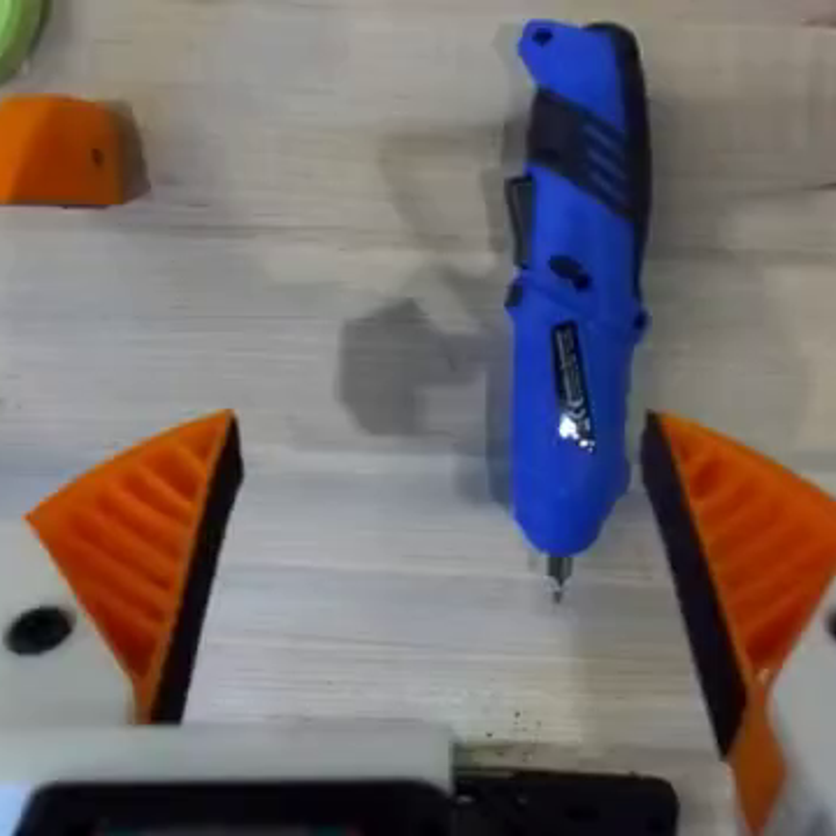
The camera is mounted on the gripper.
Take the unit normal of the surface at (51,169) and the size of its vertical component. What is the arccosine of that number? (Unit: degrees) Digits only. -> 83
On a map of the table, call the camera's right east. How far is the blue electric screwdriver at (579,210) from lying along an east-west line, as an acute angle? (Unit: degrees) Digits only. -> 89
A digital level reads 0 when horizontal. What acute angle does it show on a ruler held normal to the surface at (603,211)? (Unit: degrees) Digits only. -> 83
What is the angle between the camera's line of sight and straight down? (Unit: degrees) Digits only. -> 15
